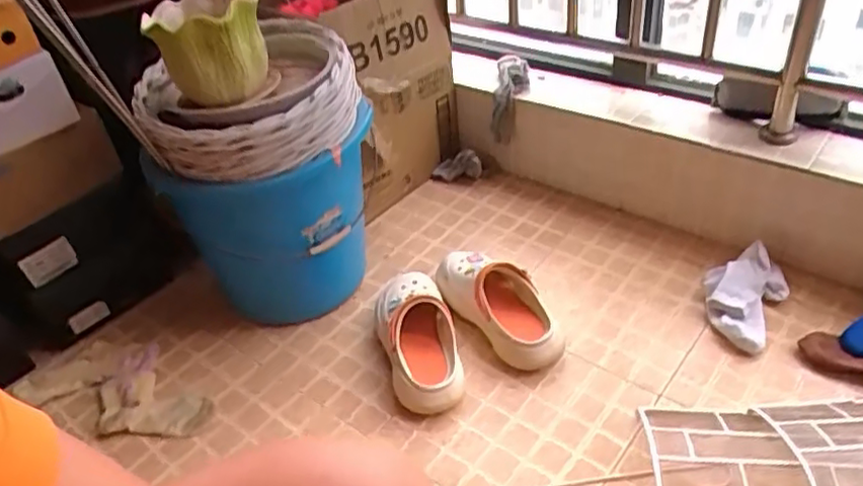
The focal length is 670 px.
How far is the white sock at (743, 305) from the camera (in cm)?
107.9
